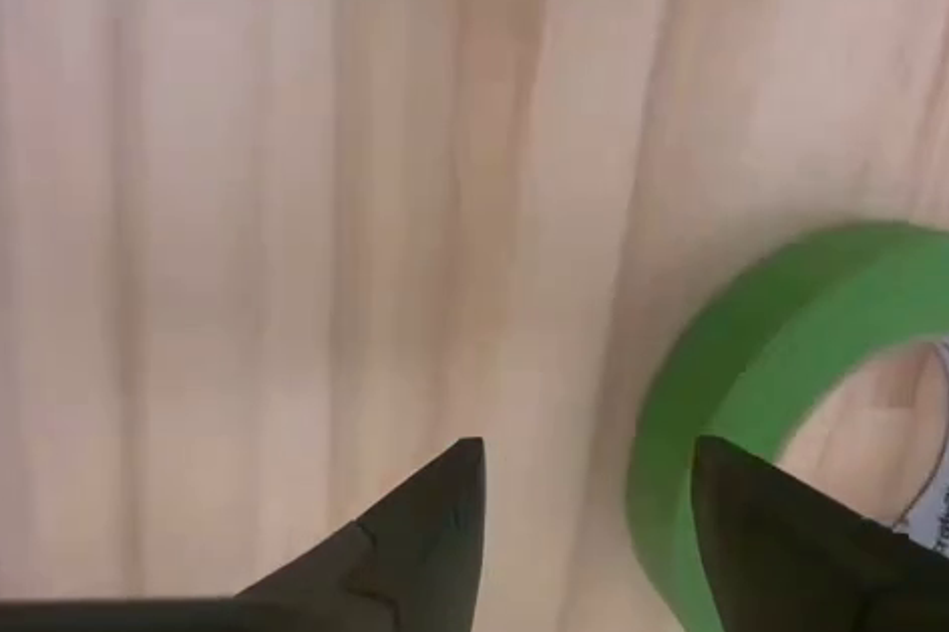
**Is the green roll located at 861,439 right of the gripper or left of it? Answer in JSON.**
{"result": "right"}

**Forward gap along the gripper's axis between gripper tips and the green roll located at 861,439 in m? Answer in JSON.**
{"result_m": 0.059}

